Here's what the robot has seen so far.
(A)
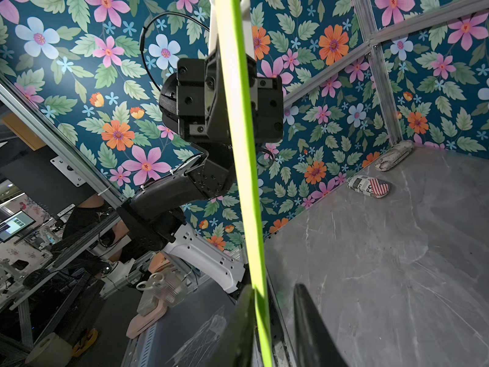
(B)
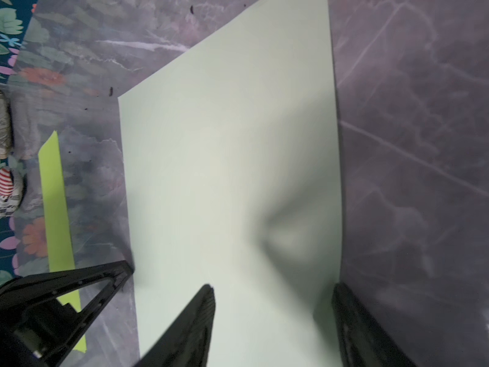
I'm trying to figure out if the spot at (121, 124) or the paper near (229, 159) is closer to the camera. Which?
The paper near (229, 159).
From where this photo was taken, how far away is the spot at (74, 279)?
Depth: 179 millimeters.
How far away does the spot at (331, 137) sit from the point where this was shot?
The spot at (331, 137) sits about 89 millimeters away.
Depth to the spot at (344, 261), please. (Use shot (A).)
The depth is 559 millimeters.
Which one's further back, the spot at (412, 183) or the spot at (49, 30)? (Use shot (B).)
The spot at (49, 30) is further.
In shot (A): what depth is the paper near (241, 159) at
The depth is 70 millimeters.
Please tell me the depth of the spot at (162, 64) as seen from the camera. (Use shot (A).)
I'd estimate 652 millimeters.
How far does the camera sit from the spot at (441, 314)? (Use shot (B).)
69 millimeters or so.
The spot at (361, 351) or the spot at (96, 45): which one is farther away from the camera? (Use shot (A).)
The spot at (96, 45) is further away.
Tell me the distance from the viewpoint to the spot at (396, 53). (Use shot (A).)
I'd estimate 641 millimeters.
